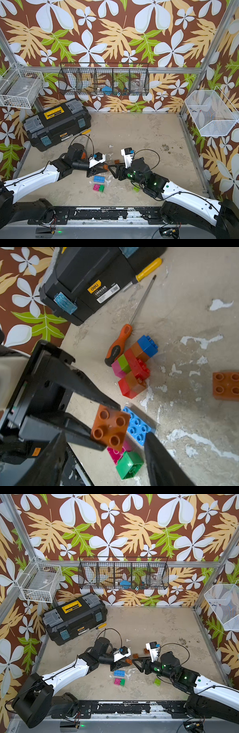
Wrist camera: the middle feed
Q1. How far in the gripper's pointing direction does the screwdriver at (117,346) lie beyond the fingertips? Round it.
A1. About 26 cm, forward only.

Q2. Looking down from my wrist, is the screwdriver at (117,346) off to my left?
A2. Nope

